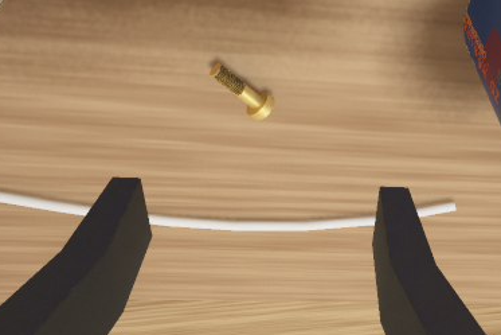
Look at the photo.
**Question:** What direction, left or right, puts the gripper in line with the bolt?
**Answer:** left

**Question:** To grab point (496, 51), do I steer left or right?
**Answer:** right

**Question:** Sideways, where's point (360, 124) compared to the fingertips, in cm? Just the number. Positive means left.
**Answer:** -3.0

